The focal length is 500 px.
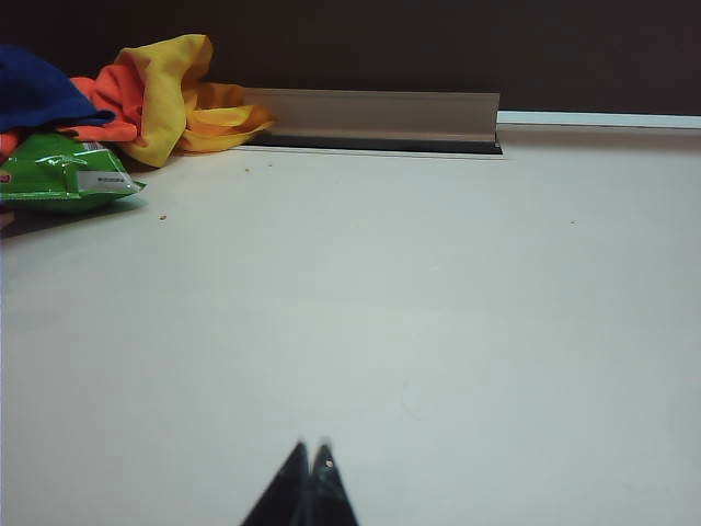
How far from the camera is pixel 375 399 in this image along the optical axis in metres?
0.293

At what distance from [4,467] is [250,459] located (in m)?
0.127

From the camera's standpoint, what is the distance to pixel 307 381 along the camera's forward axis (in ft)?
1.004

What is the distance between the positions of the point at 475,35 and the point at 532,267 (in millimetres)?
409

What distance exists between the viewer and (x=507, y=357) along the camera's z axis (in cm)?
32.3

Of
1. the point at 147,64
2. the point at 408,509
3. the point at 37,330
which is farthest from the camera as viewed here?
the point at 147,64

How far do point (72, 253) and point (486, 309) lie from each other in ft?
1.167

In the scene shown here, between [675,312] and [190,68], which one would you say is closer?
[675,312]

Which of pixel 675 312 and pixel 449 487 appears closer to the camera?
pixel 449 487

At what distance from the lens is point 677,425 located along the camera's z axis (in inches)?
10.83

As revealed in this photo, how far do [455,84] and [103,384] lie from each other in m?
0.603

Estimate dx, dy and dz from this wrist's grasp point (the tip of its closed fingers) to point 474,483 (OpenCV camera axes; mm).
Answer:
(66, 70, 152)

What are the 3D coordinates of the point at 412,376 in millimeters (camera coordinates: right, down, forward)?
(33, 70, 309)

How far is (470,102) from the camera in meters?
0.694

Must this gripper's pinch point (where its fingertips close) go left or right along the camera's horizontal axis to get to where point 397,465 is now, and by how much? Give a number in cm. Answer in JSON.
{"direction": "right", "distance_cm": 2.8}

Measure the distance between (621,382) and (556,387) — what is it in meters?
0.040

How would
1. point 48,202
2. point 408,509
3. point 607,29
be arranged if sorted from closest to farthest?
1. point 408,509
2. point 48,202
3. point 607,29

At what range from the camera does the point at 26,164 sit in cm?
45.9

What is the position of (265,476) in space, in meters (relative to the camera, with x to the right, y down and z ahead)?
(-0.047, 0.107, 0.251)

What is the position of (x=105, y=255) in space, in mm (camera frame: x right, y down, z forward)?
(-221, -7, 435)

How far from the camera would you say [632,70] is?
2.224 ft

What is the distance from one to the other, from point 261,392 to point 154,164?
403 mm

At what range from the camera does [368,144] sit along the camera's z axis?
685 millimetres

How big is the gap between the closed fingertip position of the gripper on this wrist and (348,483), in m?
0.168

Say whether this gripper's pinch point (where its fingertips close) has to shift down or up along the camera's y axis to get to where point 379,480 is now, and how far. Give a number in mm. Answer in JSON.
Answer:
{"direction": "down", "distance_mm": 70}

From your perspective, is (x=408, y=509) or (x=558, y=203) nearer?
(x=408, y=509)

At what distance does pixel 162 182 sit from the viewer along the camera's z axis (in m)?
0.572
